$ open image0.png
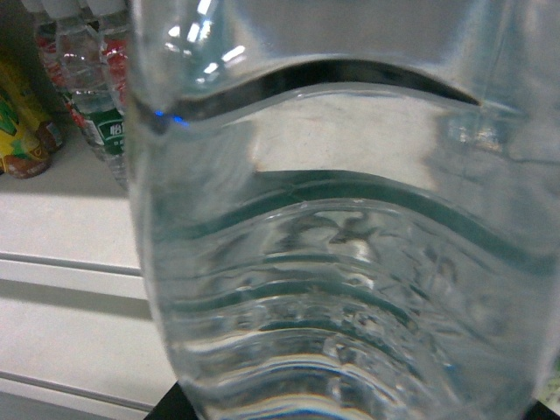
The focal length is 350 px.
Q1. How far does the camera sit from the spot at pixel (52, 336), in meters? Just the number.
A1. 0.611

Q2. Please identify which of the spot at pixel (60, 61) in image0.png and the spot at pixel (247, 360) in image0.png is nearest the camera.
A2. spot at pixel (247, 360) in image0.png

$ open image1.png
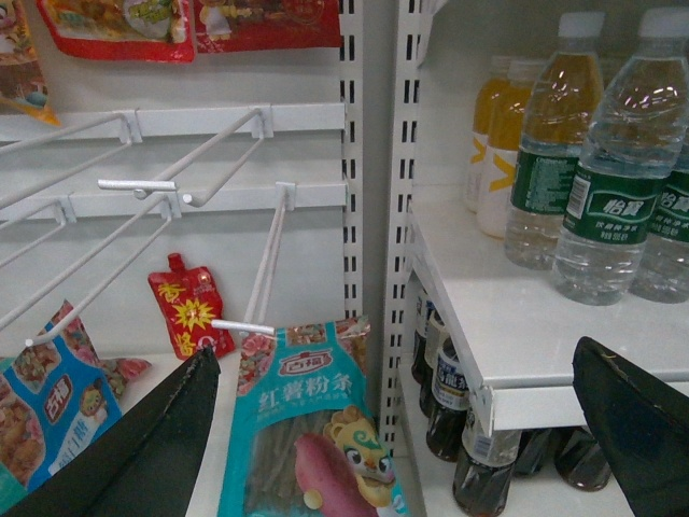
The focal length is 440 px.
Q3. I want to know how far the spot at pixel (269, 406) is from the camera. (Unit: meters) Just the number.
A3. 0.544

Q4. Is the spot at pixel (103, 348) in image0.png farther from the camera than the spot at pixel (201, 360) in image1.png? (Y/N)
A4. Y

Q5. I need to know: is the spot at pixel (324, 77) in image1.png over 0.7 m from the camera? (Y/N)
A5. N

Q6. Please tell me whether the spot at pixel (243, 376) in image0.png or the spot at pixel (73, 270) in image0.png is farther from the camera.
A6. spot at pixel (73, 270) in image0.png

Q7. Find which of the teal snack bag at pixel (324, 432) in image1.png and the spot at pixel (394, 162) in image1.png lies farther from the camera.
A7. spot at pixel (394, 162) in image1.png

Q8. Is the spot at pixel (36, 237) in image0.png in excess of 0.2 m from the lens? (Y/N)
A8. Y

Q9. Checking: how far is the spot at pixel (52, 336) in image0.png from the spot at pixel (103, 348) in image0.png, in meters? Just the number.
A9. 0.112

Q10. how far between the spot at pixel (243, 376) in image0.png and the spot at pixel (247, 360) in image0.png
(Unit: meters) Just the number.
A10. 0.004

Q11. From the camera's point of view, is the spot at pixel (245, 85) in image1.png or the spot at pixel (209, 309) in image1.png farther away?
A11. spot at pixel (209, 309) in image1.png

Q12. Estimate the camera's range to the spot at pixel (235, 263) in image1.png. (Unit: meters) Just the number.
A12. 0.615

